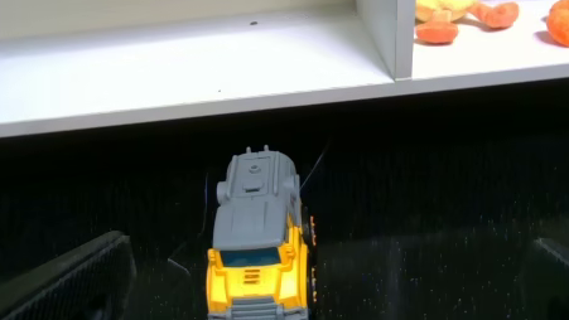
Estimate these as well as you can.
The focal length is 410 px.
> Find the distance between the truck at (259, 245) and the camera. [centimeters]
22.4
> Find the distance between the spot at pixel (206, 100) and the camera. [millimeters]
303
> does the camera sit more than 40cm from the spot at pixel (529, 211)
no
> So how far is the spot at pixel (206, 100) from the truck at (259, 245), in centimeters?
12.8
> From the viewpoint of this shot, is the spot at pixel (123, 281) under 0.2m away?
yes
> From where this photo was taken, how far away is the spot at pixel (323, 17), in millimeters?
425
